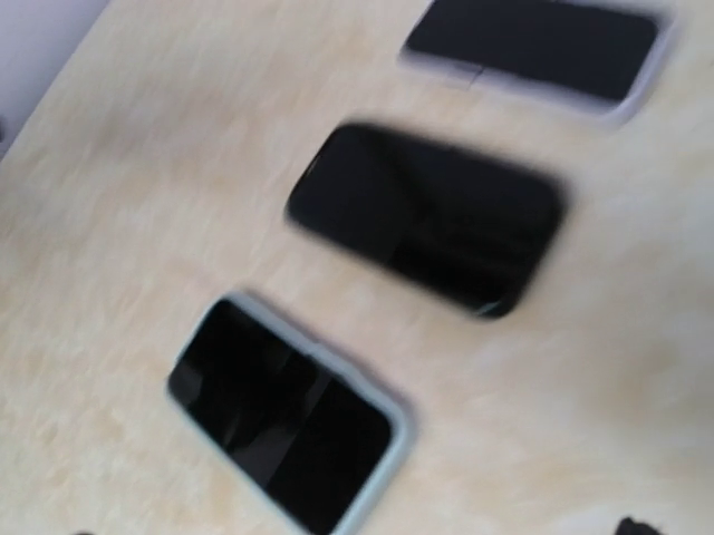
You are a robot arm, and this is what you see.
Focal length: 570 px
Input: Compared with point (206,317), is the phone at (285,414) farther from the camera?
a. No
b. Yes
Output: a
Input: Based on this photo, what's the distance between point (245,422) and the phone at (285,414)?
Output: 2.5 cm
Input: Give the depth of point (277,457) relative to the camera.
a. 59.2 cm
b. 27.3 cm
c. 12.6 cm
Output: b
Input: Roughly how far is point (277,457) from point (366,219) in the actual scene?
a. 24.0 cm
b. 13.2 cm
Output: b
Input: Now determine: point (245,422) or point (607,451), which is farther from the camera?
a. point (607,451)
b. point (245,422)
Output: b
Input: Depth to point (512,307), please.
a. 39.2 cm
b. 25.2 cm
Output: b
